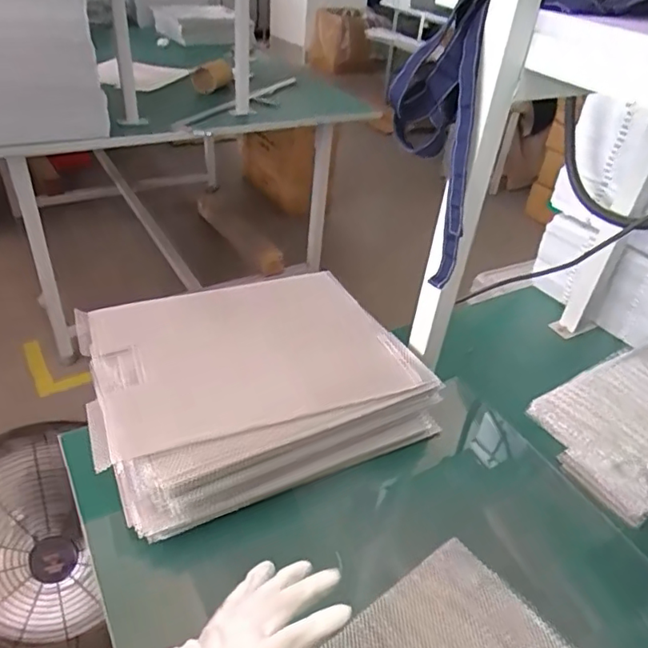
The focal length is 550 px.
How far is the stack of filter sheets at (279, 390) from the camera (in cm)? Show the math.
Edge pixels: (88, 438), (439, 380)
True size ≈ 44.6 cm
Size in pixels = √((439 − 88)² + (438 − 380)²) = 356 px
Depth = focal length × true size ÷ size in pixels = 550 × 44.6 ÷ 356 = 68.9 cm
